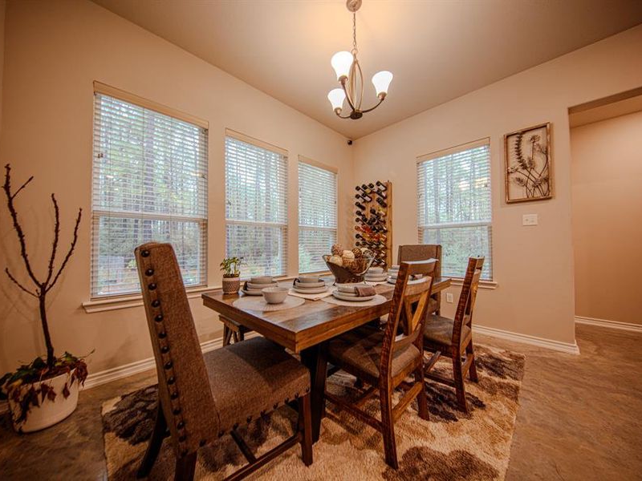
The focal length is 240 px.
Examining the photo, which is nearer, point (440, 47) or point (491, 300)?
point (440, 47)

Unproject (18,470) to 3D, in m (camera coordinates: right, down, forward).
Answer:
(-1.39, 1.05, 1.06)

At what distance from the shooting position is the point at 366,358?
1.22m

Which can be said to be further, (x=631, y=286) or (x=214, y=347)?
(x=631, y=286)

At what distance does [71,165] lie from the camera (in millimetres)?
1680

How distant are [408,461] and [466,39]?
3.16 metres

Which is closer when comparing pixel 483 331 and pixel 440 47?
pixel 440 47

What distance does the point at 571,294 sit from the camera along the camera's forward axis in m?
2.40

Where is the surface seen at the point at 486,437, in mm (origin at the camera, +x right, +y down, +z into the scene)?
(873, 1045, 1319)

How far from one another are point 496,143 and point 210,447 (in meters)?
3.68

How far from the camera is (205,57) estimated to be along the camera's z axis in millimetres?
2362

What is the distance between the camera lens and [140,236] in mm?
1994

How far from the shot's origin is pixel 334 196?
152 inches

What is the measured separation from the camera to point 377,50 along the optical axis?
2.31 m

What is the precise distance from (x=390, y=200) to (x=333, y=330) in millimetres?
3011

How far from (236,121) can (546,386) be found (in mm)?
3571

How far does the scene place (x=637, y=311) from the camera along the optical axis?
9.66 ft

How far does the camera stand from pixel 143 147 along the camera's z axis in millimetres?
2013

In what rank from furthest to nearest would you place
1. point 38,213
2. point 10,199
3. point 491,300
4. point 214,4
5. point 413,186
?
point 413,186, point 491,300, point 214,4, point 38,213, point 10,199

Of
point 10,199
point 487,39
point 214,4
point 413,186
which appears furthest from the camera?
point 413,186

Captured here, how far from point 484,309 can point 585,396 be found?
1218mm

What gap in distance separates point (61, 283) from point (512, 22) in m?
4.02

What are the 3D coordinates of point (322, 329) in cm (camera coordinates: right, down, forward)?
(0, 35, 94)
